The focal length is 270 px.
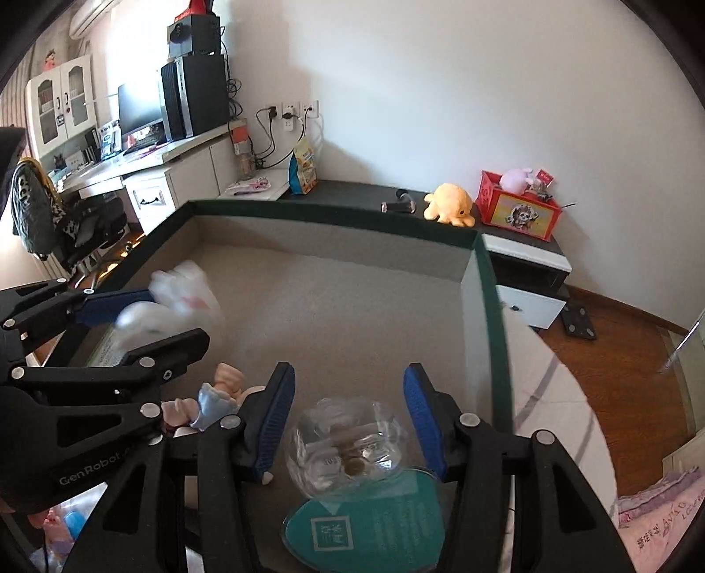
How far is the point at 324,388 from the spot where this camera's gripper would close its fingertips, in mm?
38

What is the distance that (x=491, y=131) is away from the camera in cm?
84.2

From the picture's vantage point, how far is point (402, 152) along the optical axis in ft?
3.342

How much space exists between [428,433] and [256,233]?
0.225 metres

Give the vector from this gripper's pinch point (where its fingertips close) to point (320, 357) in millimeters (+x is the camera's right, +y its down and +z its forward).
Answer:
(-19, 0, 47)

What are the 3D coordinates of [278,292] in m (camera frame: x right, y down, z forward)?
(-0.057, -0.008, 0.217)

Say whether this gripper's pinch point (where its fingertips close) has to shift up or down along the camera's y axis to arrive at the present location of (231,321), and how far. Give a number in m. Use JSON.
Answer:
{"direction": "up", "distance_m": 0.022}

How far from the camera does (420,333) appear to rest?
191mm

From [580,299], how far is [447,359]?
1699 mm

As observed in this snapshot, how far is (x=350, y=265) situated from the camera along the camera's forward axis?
240mm

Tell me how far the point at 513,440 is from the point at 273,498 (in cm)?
11.7

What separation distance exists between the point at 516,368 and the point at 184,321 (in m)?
0.218

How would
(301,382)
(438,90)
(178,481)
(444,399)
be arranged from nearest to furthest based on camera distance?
(178,481), (444,399), (301,382), (438,90)

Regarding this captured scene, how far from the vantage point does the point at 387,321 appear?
199 mm

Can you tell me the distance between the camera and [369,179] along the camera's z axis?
3.763 feet

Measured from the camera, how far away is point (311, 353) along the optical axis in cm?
17.8

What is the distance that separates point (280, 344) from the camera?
0.182m

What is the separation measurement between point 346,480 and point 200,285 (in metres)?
0.128

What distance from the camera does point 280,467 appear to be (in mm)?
123

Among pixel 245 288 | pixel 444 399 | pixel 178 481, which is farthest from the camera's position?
pixel 245 288

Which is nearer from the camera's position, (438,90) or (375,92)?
(438,90)

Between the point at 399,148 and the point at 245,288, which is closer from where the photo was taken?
the point at 245,288

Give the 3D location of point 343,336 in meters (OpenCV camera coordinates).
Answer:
(-0.003, 0.024, 0.189)

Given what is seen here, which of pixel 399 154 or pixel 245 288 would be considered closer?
pixel 245 288

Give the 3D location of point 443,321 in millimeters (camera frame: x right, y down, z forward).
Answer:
(73, 15, 198)

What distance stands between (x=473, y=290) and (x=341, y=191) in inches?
40.21

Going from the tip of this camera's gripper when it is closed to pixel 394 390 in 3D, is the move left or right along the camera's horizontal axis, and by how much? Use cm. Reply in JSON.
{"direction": "right", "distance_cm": 2.8}
